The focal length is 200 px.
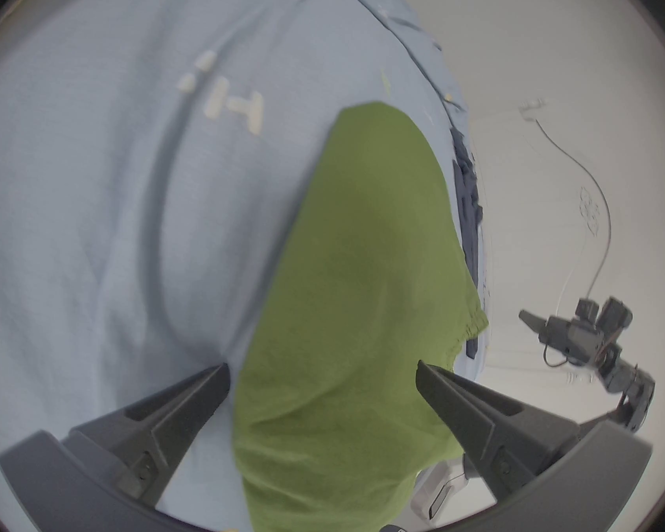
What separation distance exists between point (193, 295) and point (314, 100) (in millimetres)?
136

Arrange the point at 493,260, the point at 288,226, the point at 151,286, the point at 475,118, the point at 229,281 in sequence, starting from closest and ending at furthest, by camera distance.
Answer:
1. the point at 151,286
2. the point at 229,281
3. the point at 288,226
4. the point at 493,260
5. the point at 475,118

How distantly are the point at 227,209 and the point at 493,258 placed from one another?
42.09 inches

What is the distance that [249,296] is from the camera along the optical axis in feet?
0.26

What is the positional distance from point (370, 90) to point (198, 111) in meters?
0.19

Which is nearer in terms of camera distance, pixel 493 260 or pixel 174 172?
pixel 174 172

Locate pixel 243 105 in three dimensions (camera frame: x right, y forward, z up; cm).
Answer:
(-4.2, 7.8, 7.8)

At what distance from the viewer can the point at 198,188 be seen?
66 millimetres

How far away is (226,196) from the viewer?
7.5 cm

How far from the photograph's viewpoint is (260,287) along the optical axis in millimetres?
85

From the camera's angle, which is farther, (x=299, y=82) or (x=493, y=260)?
(x=493, y=260)

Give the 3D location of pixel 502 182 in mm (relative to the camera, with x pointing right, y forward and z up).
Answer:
(851, 804, 419)

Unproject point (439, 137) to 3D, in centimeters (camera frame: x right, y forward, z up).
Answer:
(24.4, 38.4, 29.0)

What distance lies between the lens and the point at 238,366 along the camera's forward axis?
0.246ft

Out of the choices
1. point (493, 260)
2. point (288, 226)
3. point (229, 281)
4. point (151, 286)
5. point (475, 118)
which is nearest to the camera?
point (151, 286)

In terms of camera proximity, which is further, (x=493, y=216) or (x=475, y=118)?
(x=475, y=118)

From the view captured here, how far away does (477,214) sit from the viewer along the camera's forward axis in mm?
636

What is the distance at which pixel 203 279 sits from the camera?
67 millimetres

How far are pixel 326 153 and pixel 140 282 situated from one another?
0.368 ft

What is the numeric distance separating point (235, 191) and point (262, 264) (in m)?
0.03

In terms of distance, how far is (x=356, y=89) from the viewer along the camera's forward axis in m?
0.15

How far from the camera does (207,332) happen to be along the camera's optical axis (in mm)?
67

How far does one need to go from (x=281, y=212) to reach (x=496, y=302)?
1.03 m
